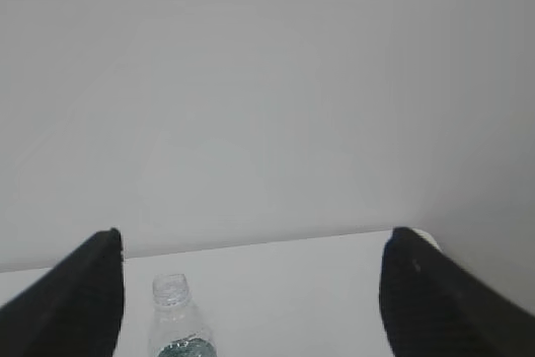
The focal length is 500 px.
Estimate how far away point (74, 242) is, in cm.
73.6
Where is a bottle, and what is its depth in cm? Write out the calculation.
Position in the image: (181, 343)
Edges: (149, 347), (212, 335)
Span in the image = sqrt((212 - 149)^2 + (347 - 335)^2) = 64 px
Actual span ≈ 5.6 cm
Distance from the camera = focal length * actual span / span in the image = 500 * 5.6 / 64 = 43.8 cm
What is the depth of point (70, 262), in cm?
10.0
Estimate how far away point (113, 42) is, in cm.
59.8
